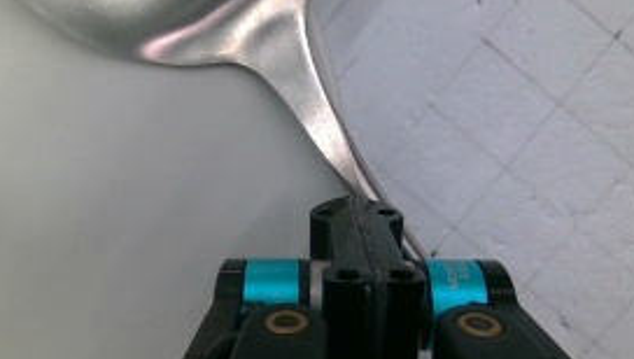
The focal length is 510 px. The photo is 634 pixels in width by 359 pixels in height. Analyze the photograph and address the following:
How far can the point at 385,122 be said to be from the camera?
12.5 cm

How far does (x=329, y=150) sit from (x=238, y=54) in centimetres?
2.9

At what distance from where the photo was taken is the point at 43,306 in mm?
122

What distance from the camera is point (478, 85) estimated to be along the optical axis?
12.4 centimetres

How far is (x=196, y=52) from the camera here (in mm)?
115

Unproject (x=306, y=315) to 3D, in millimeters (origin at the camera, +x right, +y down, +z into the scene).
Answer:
(-1, 18, 67)

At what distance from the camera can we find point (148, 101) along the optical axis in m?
0.117

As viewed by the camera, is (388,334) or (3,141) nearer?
(388,334)

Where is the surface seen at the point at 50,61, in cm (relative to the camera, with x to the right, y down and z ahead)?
(-6.1, -2.7, 11.7)

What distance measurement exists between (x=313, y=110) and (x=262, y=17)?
0.076ft

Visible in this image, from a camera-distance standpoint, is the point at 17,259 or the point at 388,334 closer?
the point at 388,334

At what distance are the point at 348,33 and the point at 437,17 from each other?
0.021 m

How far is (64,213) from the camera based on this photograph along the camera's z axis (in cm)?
12.0

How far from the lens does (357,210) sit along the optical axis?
93 millimetres

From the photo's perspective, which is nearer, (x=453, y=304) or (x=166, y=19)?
(x=453, y=304)

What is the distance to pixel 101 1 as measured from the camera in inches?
4.53

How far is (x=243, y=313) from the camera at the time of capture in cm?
7.2

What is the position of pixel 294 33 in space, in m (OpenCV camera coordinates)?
(-0.005, -0.032, 0.114)

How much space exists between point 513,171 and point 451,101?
23mm

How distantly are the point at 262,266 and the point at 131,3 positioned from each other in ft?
0.241

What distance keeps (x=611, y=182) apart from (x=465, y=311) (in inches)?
3.10
